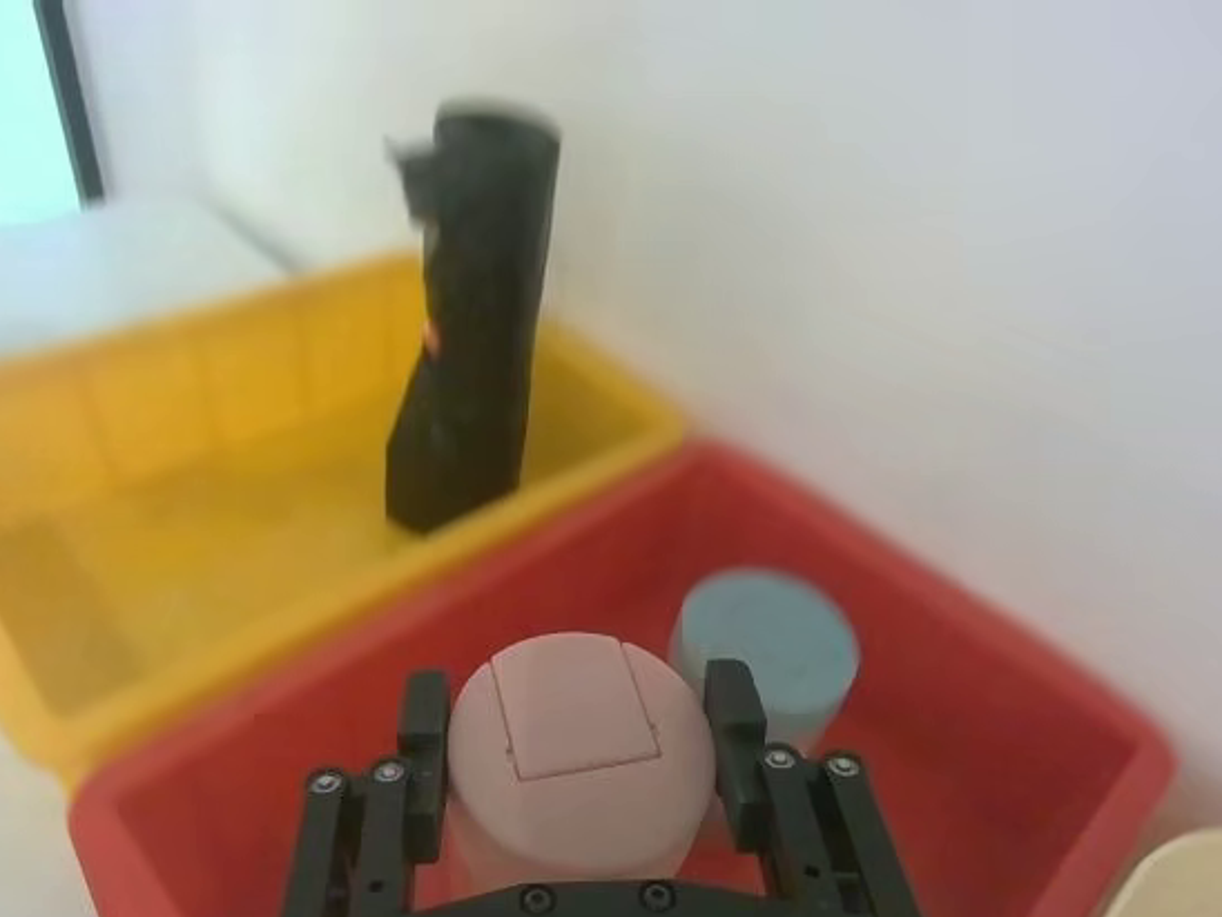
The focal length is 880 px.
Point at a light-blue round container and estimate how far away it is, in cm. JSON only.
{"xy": [763, 641], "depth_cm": 23.5}
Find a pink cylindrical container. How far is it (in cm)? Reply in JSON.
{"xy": [574, 748], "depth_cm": 15.6}
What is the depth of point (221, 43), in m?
0.497
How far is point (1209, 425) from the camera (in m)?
0.217
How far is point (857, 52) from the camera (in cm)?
24.3
